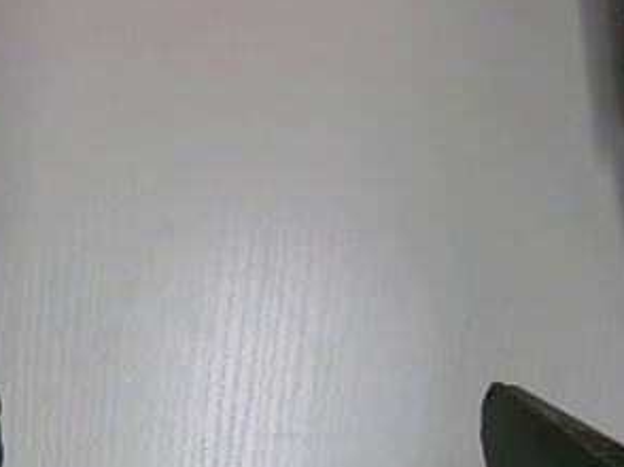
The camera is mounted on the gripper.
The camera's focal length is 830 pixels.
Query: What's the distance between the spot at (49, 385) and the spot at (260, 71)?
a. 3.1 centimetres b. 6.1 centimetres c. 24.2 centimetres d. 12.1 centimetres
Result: d
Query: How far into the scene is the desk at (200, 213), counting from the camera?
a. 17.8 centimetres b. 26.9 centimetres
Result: b
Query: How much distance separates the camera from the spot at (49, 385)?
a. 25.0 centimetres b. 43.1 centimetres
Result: a
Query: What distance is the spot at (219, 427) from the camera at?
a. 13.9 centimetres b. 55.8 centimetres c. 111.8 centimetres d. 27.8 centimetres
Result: d
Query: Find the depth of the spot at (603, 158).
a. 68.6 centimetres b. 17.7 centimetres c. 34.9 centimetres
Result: c
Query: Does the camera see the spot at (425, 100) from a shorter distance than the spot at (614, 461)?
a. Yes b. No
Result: b
